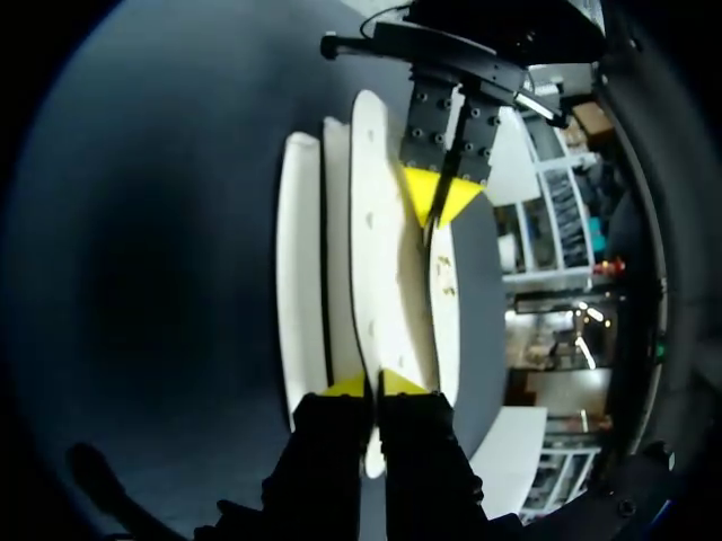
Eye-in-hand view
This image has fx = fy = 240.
(1) Which one is closer to the lens, the spot at (x=255, y=410) or the spot at (x=309, y=200), in this image? Answer in a sentence.
Solution: Between the spot at (x=255, y=410) and the spot at (x=309, y=200), the one more in the foreground is the spot at (x=255, y=410).
(2) How far away from the viewer does the spot at (x=503, y=219) sit? Answer in a sentence.
Solution: The distance between the lens and the spot at (x=503, y=219) is 248.5 centimetres.
(3) Looking at this photo, what's the depth of the spot at (x=304, y=206)? Answer in a sentence.
Solution: The depth of the spot at (x=304, y=206) is 14.0 centimetres.
(4) I'm trying to figure out how much farther back the spot at (x=526, y=274) is than the spot at (x=413, y=407). Any idea? Answer in a sentence.
Solution: The range offset of the spot at (x=526, y=274) beyond the spot at (x=413, y=407) is 190.4 centimetres.
(5) Tell me how far into the scene the spot at (x=425, y=200) sits, measured from the camera. Answer in a sentence.
Solution: Looking through the camera, the spot at (x=425, y=200) is about 13.9 centimetres away.
